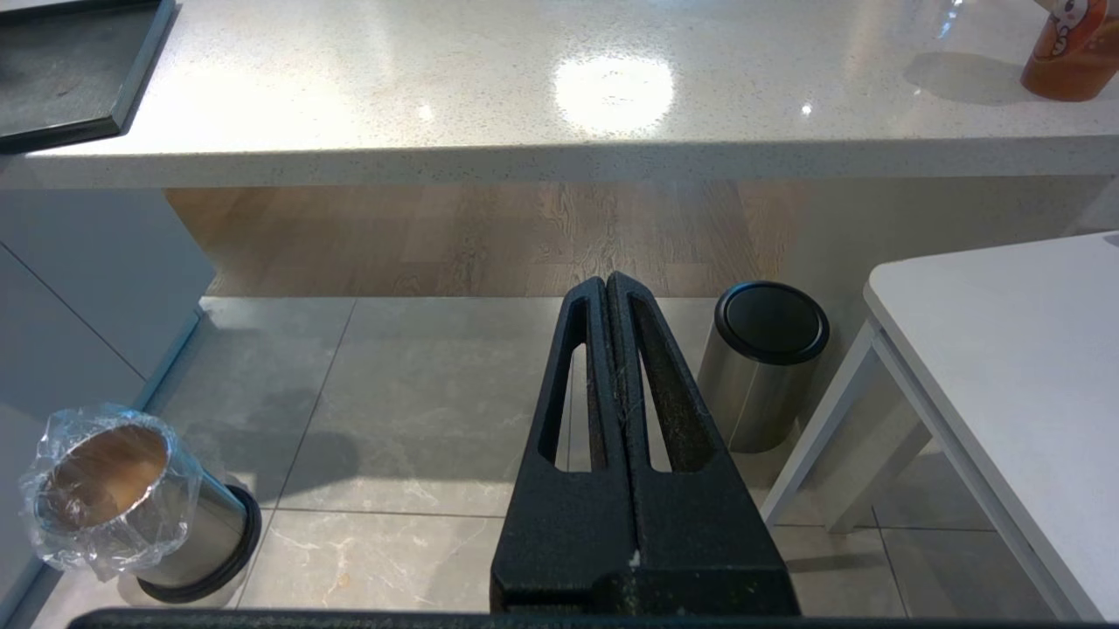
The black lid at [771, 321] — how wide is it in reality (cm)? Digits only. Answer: 20.1
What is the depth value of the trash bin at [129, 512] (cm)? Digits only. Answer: 83.9
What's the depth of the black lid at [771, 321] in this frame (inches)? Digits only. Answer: 40.3
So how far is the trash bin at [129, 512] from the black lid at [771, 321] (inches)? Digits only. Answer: 42.9
